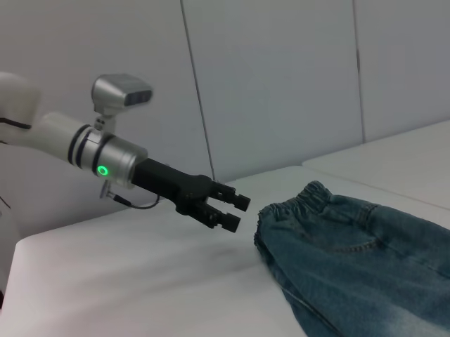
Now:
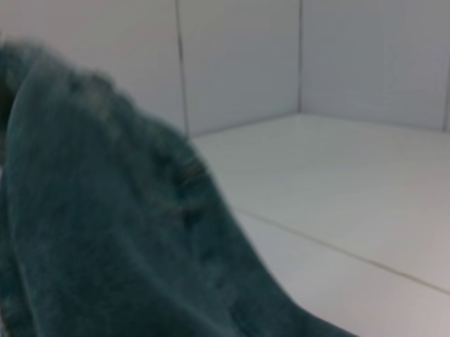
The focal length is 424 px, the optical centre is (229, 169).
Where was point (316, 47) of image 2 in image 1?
out of view
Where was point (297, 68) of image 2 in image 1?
out of view
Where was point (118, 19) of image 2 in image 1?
[300, 50]
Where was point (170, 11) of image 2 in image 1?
[343, 35]
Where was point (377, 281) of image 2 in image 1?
out of view
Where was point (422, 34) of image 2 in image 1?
out of view
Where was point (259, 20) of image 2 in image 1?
[426, 28]
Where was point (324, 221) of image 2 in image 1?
out of view
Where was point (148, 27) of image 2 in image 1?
[324, 52]
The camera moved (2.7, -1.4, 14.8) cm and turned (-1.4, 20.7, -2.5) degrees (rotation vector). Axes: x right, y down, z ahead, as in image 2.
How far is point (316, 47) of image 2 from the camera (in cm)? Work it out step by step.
Match in image 1: out of view, so can't triangulate
Depth ≈ 106.1 cm
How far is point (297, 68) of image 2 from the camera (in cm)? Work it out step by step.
Match in image 1: out of view, so can't triangulate
Depth ≈ 107.4 cm
